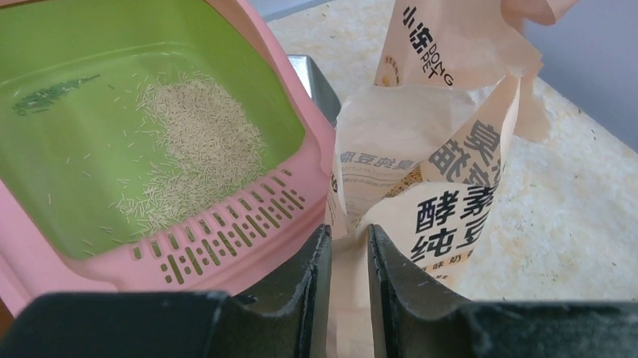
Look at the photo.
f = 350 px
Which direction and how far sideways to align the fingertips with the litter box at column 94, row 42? left: 29.8 cm
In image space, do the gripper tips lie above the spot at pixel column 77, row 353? yes
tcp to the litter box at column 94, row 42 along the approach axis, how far around 30.8 cm
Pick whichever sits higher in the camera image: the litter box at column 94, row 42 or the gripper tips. the litter box at column 94, row 42
